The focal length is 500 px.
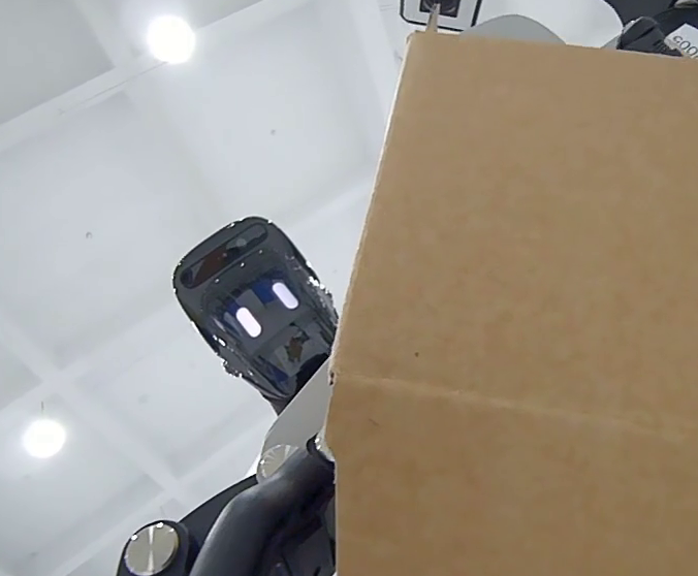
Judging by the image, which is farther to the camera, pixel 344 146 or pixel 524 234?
pixel 344 146

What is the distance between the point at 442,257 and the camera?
60mm

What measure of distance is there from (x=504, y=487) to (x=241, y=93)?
408.2cm

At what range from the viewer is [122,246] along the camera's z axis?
12.952 feet

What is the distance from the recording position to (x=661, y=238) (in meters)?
0.058

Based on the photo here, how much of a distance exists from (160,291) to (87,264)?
1.774ft

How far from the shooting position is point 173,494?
4.816 m

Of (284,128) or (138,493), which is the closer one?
(284,128)

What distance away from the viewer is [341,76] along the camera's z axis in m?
3.884

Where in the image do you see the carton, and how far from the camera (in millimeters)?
[630, 407], 49 millimeters

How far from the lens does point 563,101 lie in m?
0.073

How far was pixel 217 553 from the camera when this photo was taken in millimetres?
71

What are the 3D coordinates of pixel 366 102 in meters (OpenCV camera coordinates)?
(0.080, -1.491, 3.987)

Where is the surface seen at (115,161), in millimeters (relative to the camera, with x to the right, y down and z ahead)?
(-1708, -908, 3727)

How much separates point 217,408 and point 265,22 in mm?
3226

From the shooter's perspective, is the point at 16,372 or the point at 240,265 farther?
the point at 16,372

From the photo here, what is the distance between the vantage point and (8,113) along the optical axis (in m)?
3.438

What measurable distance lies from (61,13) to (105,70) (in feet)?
1.321
